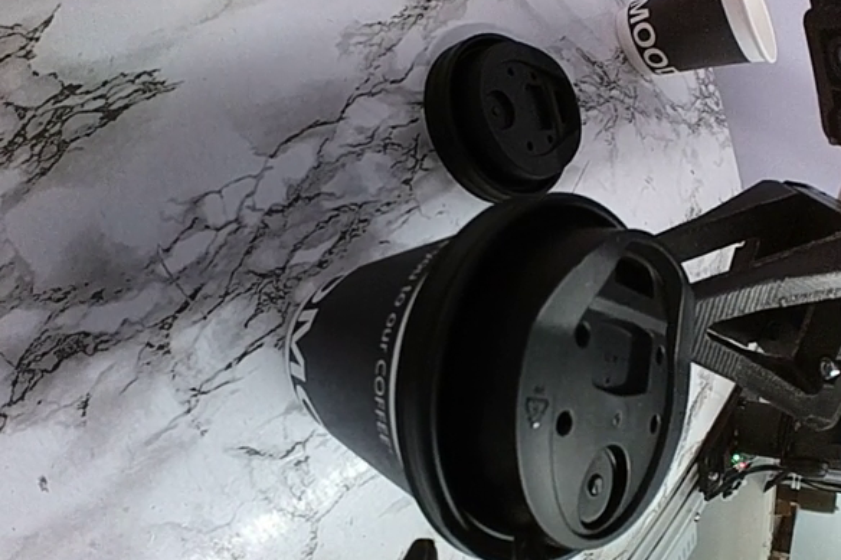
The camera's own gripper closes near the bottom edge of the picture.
**To center the loose black lid at (503,114) on the gripper's axis, what sideways and vertical motion is required in cm?**
1.4 cm right, 7.8 cm up

**To center the open black cup at (699,15) on the gripper's axis, what sideways and vertical motion is required in cm?**
15.9 cm right, 15.8 cm up

**Would the gripper still be short of the open black cup at (699,15) after advancing 10 cm in the direction it points?**
yes

**Suppose you drive the end effector forward by 10 cm. Would you still come up short of the loose black lid at (503,114)?**
yes

